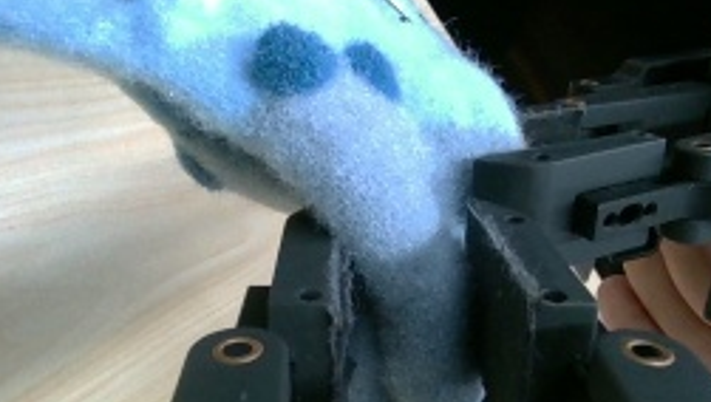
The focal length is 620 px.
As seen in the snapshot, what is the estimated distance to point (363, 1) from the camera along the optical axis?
0.111 meters

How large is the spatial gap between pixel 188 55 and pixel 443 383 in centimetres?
6.2

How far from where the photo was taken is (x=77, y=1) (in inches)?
3.26

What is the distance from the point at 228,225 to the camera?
0.854 feet

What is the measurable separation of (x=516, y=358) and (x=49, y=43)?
74 millimetres

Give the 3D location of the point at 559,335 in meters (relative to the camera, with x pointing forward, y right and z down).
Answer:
(0.071, 0.024, 0.016)

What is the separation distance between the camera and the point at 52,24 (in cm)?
8.2

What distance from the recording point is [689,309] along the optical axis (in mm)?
191

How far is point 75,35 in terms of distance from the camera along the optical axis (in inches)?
3.24

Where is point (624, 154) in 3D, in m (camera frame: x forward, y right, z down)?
(0.115, 0.050, -0.009)

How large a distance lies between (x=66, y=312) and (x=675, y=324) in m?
0.195

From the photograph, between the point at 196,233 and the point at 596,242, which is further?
the point at 196,233

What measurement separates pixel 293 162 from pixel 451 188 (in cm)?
2.7

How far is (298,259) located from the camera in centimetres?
8.6

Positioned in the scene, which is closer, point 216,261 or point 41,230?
point 41,230

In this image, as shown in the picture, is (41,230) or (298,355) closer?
(298,355)

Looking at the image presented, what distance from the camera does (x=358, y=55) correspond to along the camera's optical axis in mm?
100

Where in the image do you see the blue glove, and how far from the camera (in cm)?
(276,75), 8.9 cm
